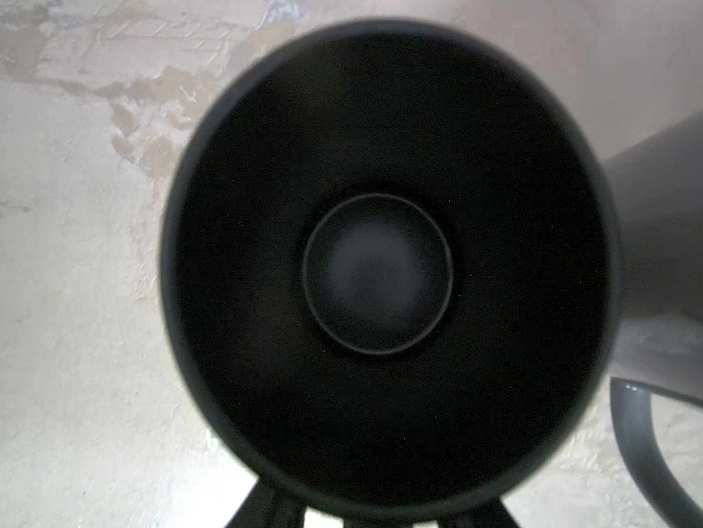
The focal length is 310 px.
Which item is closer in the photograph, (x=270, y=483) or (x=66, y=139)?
(x=270, y=483)

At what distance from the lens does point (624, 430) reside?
111 mm

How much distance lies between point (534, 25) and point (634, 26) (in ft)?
0.165

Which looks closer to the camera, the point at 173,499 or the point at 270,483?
the point at 270,483

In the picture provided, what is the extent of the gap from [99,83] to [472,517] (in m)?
0.217

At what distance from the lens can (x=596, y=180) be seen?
0.052 meters

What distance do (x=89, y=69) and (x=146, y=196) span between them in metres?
0.065

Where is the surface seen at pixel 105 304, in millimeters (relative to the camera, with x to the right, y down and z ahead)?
(-115, 18, 156)

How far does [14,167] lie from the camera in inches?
6.35

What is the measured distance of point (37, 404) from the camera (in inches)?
6.13

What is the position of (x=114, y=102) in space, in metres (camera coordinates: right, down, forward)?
(-0.113, -0.072, 0.160)

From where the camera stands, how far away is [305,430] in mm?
70

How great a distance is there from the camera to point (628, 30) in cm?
14.8

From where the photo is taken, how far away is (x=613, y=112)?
0.146m

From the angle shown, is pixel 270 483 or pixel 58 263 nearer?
pixel 270 483

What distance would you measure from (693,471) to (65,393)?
0.297m

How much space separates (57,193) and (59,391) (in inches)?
3.43

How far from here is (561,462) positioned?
0.465 ft

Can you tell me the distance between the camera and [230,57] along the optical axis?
158 millimetres

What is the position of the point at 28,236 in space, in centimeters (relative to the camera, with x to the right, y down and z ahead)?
(-15.1, -1.2, 15.9)

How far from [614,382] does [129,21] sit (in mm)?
263
